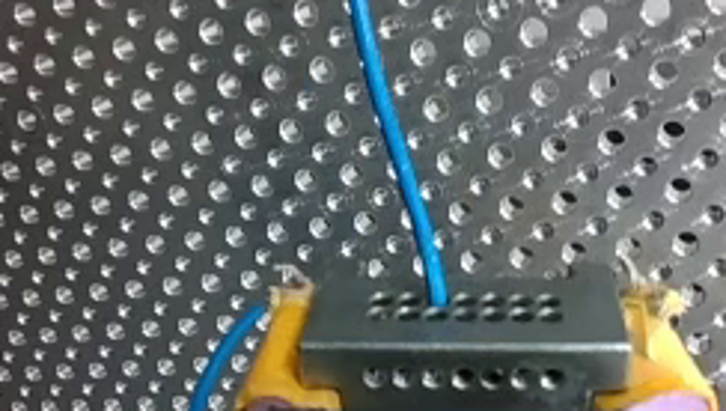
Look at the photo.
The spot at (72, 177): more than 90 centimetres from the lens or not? nope
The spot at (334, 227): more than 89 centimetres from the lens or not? nope
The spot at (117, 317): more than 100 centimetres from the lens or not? nope
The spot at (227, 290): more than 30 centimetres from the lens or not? yep
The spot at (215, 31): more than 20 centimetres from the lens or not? yep
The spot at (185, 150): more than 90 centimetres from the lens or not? nope
